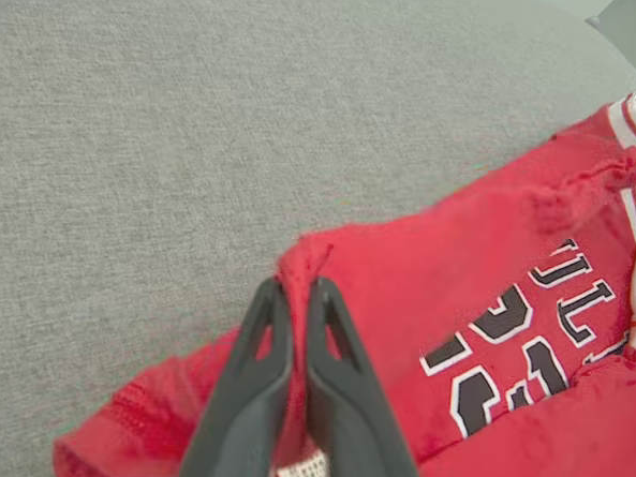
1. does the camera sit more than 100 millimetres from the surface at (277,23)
yes
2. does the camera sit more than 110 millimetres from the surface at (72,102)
yes
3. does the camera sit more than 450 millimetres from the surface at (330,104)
no
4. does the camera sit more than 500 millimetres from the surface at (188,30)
no
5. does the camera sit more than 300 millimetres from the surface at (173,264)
no
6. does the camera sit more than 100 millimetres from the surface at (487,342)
yes
